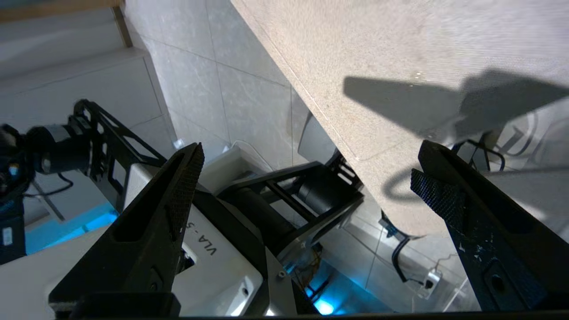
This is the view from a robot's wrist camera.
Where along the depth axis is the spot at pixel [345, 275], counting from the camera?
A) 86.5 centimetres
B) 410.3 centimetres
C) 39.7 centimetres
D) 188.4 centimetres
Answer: D)
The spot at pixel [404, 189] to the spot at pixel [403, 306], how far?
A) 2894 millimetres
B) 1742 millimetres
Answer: B)
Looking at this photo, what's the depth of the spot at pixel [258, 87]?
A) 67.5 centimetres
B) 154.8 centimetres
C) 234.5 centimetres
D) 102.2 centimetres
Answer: B)
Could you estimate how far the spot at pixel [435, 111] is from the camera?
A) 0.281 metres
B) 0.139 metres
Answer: B)
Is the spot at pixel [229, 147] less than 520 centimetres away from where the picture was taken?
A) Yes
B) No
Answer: A)
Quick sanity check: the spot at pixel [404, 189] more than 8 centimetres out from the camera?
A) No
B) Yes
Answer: B)
